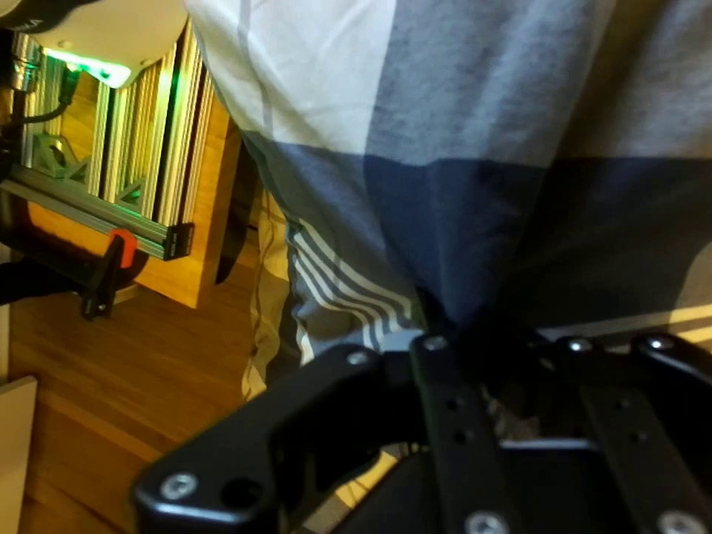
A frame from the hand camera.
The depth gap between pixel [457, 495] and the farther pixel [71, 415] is 1.80m.
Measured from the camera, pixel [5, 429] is 1.85m away.
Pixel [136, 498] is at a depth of 0.08m.
